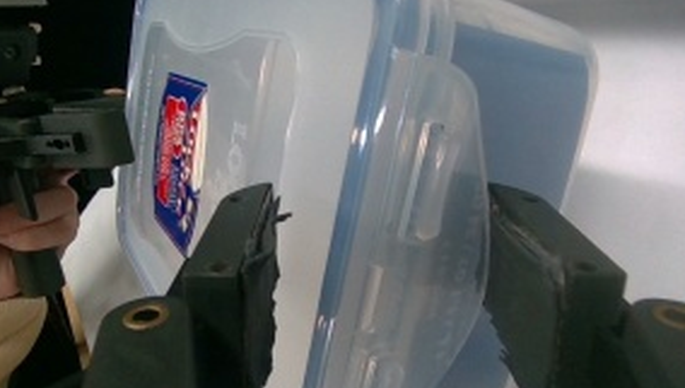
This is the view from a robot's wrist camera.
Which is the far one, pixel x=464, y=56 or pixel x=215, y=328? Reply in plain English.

Comparing how far pixel x=464, y=56 and pixel x=215, y=328 are from the camera, the farther is pixel x=464, y=56.

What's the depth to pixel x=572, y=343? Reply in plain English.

Pixel x=572, y=343 has a depth from the camera of 7.2 centimetres.

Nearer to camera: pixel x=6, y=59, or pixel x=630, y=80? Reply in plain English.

Comparing how far pixel x=6, y=59 and pixel x=630, y=80 are from the camera, the nearer is pixel x=630, y=80.

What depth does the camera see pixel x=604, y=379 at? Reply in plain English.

From the viewpoint of this photo, pixel x=604, y=379 is 7.1 centimetres away.

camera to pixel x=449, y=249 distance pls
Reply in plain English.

In camera coordinates, pixel x=449, y=249 has a depth of 8.9 centimetres.

